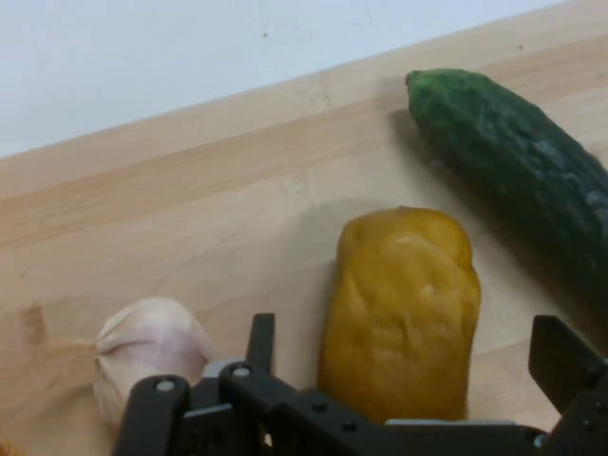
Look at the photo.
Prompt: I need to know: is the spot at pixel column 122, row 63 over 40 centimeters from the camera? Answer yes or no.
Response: no

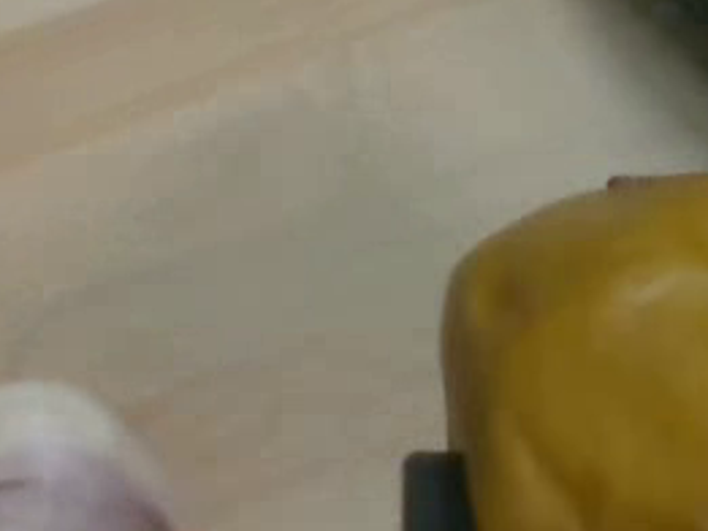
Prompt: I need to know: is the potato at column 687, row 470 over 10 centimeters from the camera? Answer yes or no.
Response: yes

